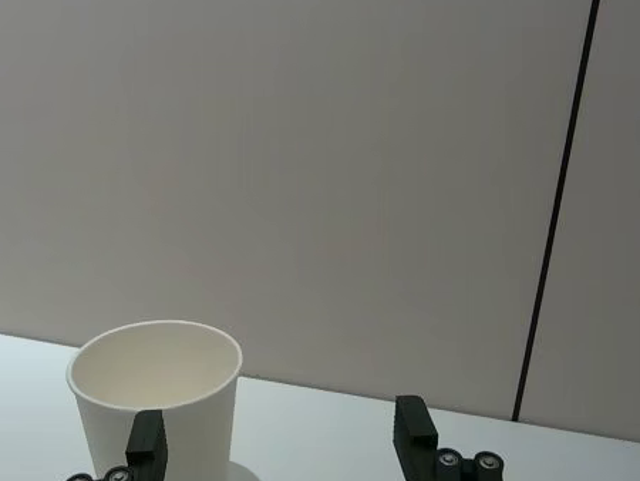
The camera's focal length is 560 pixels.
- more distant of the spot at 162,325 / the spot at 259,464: spot at 259,464
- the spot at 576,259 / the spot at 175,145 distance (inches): 12
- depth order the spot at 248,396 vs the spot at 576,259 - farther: spot at 248,396
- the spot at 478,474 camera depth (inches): 6
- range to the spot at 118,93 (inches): 16
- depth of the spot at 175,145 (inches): 17
